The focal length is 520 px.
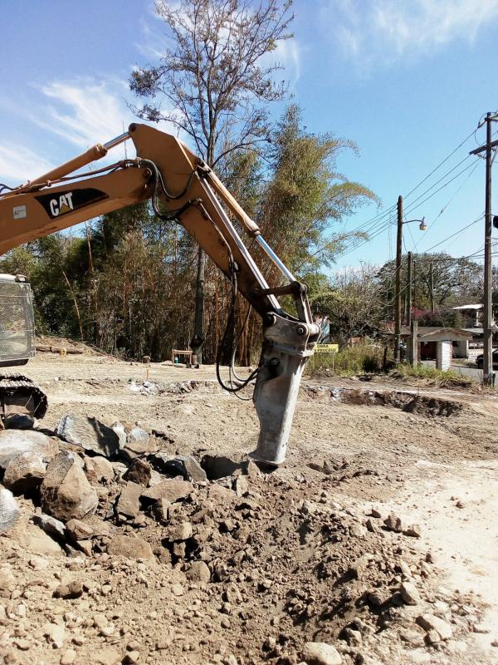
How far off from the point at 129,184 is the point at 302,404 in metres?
5.82

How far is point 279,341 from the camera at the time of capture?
12.2ft

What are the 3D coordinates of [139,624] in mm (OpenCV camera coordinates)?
(-554, 1482, 2643)

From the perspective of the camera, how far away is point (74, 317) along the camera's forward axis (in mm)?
17766

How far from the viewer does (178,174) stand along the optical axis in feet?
14.9

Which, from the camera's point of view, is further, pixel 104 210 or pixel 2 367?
pixel 2 367

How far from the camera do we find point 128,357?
1739 centimetres

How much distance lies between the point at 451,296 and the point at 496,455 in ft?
133

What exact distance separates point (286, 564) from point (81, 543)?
4.29 feet

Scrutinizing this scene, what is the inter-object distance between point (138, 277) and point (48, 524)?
14040 millimetres

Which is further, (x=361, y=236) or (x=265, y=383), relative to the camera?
(x=361, y=236)

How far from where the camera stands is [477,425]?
26.3ft

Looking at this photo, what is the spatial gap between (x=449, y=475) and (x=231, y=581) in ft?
10.8

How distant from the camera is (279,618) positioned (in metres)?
2.74

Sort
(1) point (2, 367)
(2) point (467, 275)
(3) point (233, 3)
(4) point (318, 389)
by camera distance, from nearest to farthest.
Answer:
(1) point (2, 367) → (4) point (318, 389) → (3) point (233, 3) → (2) point (467, 275)

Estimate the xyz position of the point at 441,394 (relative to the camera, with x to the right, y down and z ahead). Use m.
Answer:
(3.94, 1.26, 10.62)

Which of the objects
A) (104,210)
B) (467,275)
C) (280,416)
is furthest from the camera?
(467,275)

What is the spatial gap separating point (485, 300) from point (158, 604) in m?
13.1

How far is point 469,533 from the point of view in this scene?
153 inches

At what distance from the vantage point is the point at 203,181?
446cm

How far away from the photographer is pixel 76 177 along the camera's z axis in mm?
4738

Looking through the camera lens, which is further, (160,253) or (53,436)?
(160,253)

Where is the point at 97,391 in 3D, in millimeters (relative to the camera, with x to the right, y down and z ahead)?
(-2903, 1137, 9969)
